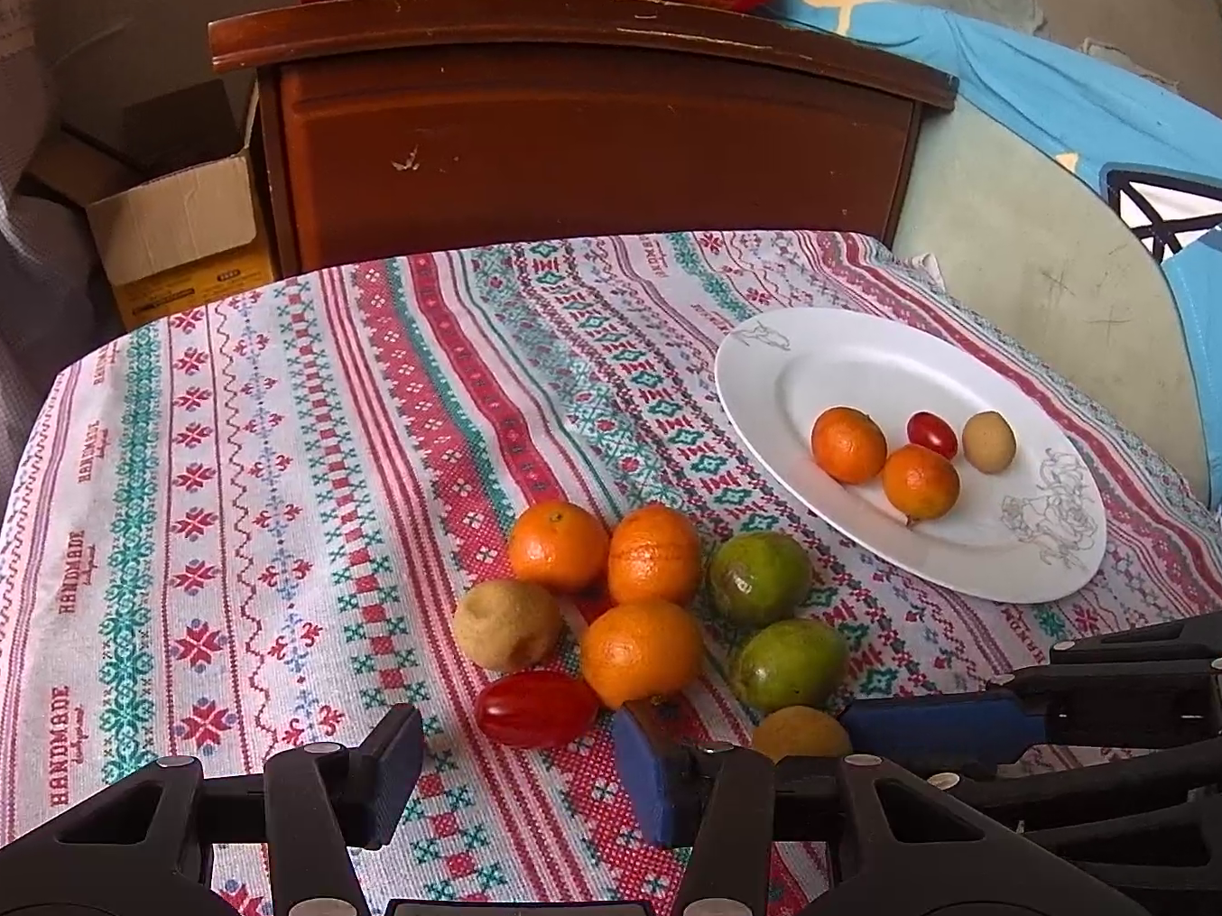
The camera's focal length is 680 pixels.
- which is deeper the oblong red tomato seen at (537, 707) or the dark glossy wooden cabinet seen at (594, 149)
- That's the dark glossy wooden cabinet.
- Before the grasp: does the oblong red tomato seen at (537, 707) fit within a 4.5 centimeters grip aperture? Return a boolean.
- True
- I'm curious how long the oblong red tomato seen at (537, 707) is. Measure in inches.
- That's around 1.3 inches.
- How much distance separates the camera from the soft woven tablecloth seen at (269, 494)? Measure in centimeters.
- 23.7 centimeters from the camera.
